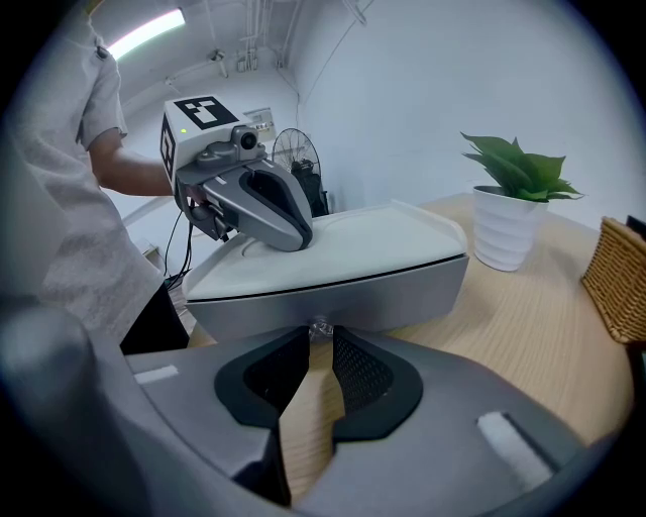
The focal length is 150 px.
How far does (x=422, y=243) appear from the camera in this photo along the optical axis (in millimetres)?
106

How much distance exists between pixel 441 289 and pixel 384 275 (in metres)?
0.055

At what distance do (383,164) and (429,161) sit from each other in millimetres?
400

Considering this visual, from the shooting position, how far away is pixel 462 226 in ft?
0.865

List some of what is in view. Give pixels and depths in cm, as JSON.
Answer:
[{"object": "small knob", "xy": [320, 328], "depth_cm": 11.6}, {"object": "lid", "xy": [343, 247], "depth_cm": 12.7}]

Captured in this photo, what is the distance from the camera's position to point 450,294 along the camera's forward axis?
0.104 m

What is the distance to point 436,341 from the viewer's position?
9.6 cm

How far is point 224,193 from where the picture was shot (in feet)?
0.363

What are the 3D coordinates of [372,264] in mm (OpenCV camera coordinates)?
(33, 7, 99)

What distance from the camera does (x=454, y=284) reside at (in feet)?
0.327

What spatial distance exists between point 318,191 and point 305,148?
1.764 feet

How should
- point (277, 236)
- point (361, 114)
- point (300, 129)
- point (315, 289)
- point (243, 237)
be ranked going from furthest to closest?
point (300, 129) > point (361, 114) > point (243, 237) > point (277, 236) > point (315, 289)

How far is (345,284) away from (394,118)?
116.1 centimetres

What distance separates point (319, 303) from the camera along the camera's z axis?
0.343 feet

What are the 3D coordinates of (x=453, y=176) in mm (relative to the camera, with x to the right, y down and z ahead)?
(646, -387, 572)

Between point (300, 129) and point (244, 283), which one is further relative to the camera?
point (300, 129)

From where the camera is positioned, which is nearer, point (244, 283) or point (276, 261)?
point (244, 283)

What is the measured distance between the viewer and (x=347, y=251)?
0.392ft
